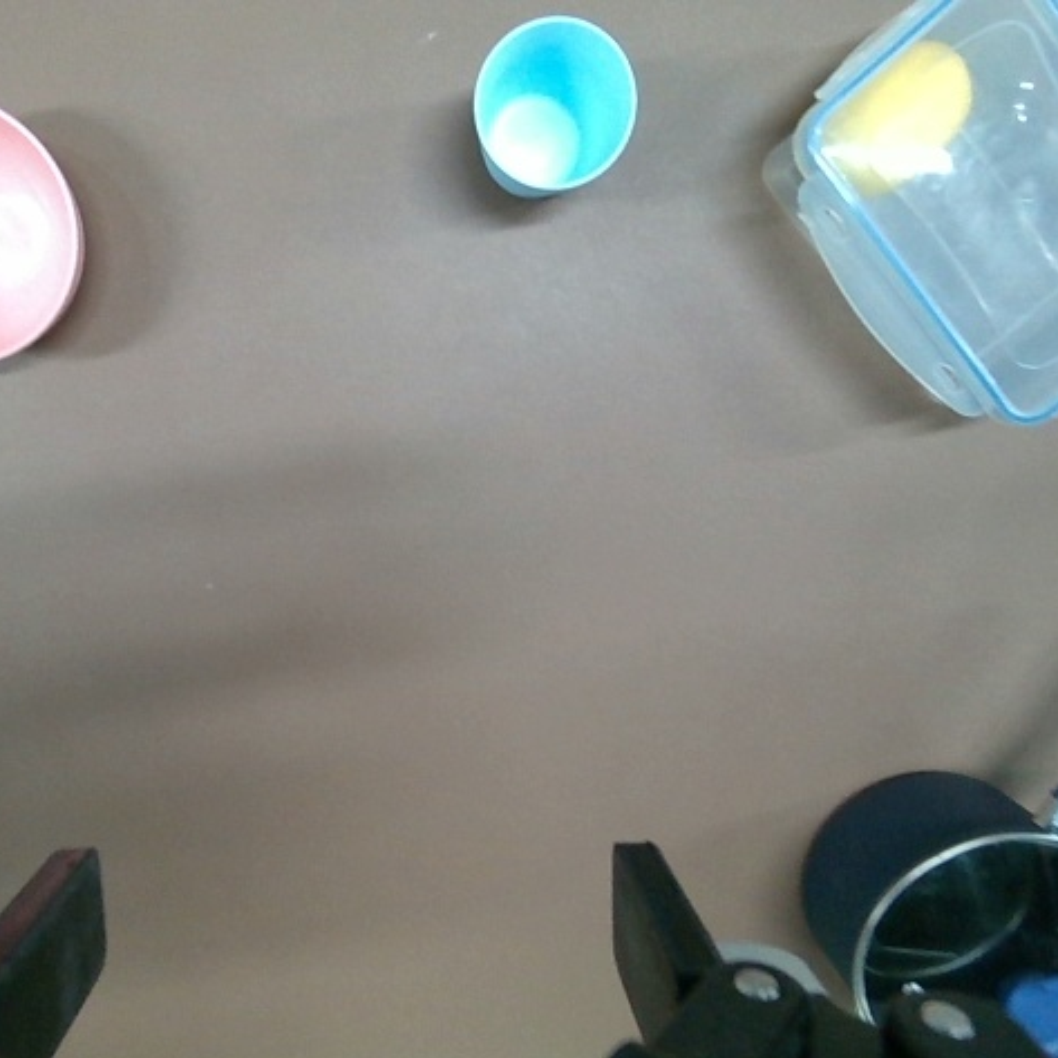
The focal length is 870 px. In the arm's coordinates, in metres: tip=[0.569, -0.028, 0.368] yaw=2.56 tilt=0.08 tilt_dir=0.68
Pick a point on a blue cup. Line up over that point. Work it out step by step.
Blue cup: pixel (555, 95)
Spot straight below the gripper: (411, 519)
Gap right in the image ≈ 0.081 m
Gap up in the image ≈ 0.237 m
Image right, in the arm's axes = (cos(yaw), sin(yaw)) = (cos(2.56), sin(2.56)) = (-0.836, 0.549)
Image up, in the arm's axes = (-sin(yaw), cos(yaw)) = (-0.549, -0.836)
Move = gap right * image right + gap up * image up = 0.081 * (-0.836, 0.549) + 0.237 * (-0.549, -0.836) = (-0.198, -0.154) m
Target = tip + move = (0.569, -0.028) + (-0.198, -0.154) = (0.371, -0.182) m
Distance to move = sqrt((-0.198)^2 + (-0.154)^2) = 0.251 m
Already lined up (within 0.02 m)? 0.251 >= 0.02, so no
